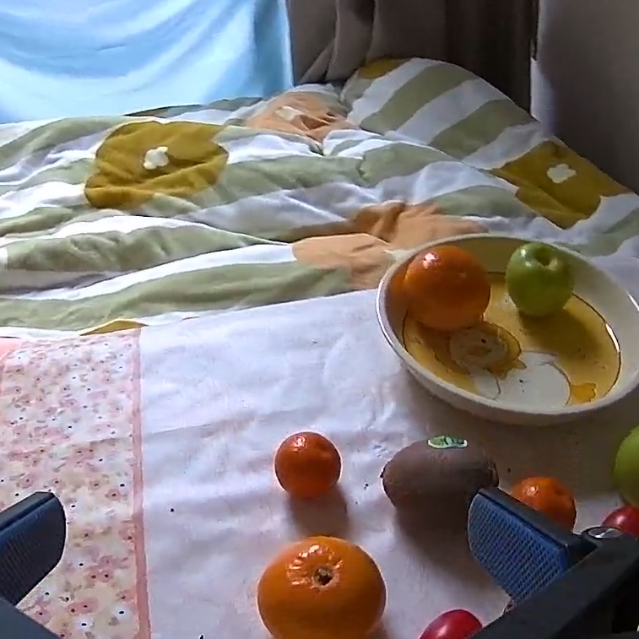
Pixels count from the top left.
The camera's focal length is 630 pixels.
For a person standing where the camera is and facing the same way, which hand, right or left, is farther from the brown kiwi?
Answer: left
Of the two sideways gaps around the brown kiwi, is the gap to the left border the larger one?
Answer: yes
